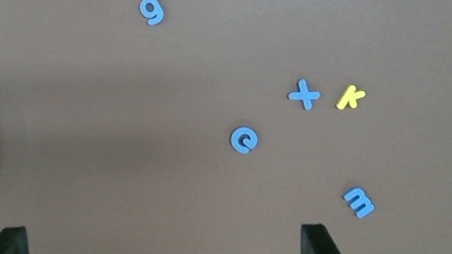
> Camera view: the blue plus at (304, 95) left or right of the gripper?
right
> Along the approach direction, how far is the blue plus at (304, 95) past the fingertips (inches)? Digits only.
15.9
